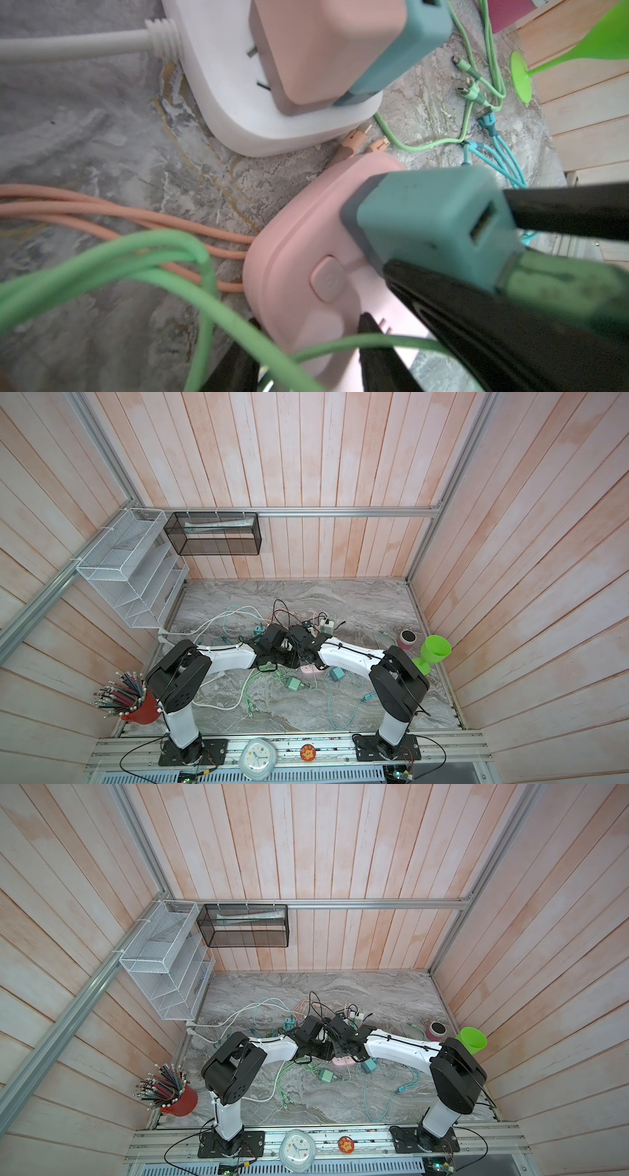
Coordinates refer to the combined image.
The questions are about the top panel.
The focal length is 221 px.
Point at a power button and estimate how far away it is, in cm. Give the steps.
Position in the image: (328, 277)
Edge pixels: (315, 294), (341, 264)
Size in pixels = √((341 − 315)² + (294 − 264)²) = 40 px
Physical size ≈ 1.5 cm
Depth = focal length × physical size ÷ size in pixels = 221 × 1.5 ÷ 40 = 8.3 cm
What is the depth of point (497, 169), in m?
0.25
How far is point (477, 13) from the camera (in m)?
0.28
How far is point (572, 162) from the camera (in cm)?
40.6
